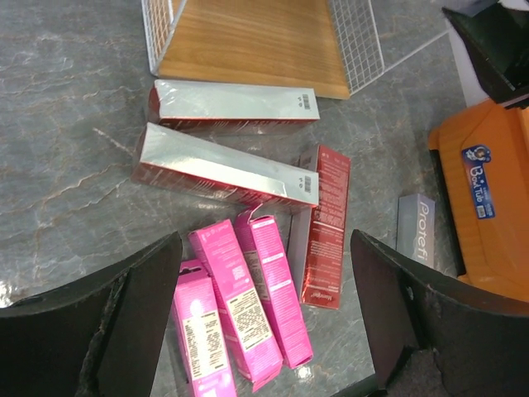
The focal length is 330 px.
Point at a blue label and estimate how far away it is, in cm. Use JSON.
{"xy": [476, 156], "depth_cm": 52.4}
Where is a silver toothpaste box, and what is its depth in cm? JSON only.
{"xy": [416, 207], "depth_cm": 50.0}
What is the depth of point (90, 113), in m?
0.32
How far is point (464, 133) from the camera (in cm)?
54.1
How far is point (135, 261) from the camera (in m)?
0.10
